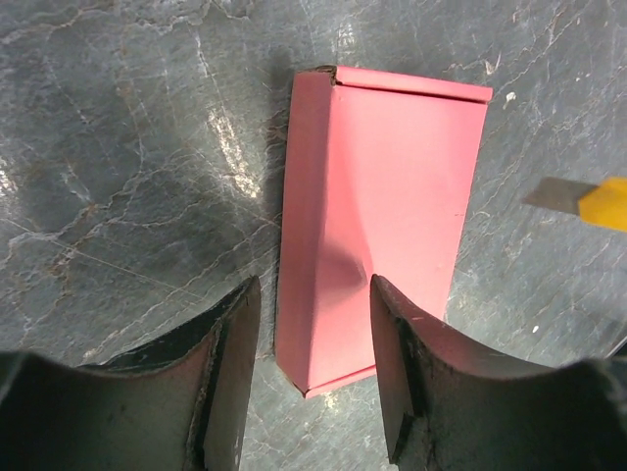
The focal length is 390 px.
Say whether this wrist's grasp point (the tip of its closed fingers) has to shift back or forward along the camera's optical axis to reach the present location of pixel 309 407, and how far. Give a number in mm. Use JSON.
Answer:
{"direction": "forward", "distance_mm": 53}

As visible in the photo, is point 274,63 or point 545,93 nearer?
point 274,63

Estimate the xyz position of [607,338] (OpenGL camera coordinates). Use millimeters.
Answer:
(320, -113, -422)

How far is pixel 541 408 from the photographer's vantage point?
4.1 cm

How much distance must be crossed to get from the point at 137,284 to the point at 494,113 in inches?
7.44

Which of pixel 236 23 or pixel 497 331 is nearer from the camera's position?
pixel 236 23

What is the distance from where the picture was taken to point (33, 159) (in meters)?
0.108

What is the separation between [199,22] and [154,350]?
0.321 ft

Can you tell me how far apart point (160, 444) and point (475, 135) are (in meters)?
0.157

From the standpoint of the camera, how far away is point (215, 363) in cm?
8.2

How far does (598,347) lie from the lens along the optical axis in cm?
41.6

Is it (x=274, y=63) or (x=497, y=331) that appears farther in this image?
(x=497, y=331)

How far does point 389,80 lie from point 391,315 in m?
0.078

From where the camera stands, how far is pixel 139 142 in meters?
0.120

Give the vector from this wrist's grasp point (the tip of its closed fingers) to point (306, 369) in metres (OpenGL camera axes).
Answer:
(-0.003, -0.034, -0.005)

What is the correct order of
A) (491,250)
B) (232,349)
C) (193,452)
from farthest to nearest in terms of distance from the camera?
(491,250) > (232,349) > (193,452)

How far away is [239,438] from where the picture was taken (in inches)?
4.25

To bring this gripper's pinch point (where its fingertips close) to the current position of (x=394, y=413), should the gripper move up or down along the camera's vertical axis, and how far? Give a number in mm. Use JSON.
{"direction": "down", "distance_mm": 27}

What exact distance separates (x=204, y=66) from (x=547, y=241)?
0.262 meters

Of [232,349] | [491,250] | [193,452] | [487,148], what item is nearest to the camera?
[193,452]

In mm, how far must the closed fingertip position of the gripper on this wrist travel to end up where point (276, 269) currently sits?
22

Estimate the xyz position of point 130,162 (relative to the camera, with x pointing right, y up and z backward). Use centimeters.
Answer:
(-6.0, 2.3, -12.1)

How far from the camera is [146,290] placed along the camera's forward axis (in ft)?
0.450

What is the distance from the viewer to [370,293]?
144 mm

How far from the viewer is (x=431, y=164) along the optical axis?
0.153 m

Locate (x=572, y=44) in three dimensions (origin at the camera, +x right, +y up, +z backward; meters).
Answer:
(0.145, 0.110, -0.218)

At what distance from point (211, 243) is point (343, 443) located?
0.158 metres
